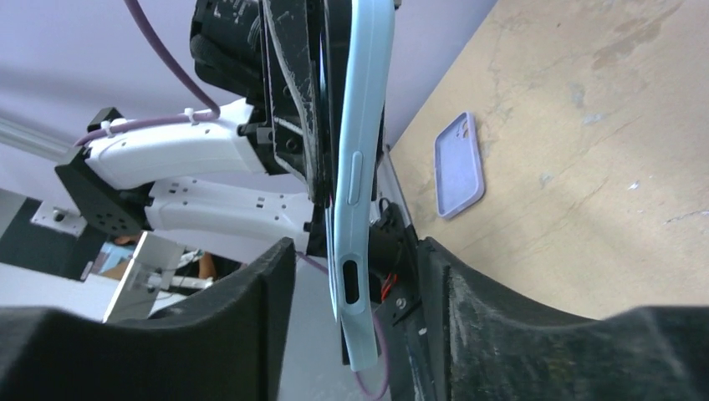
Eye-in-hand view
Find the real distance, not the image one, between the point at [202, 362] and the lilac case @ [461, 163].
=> 46.7cm
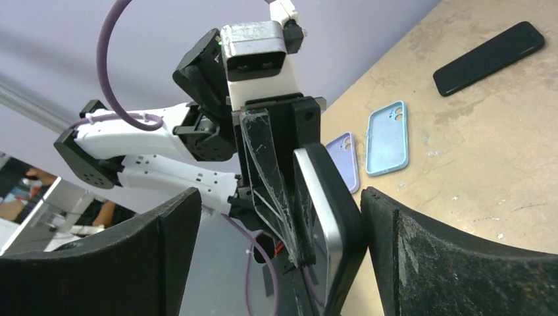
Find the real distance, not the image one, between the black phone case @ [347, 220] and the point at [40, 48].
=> 75.4cm
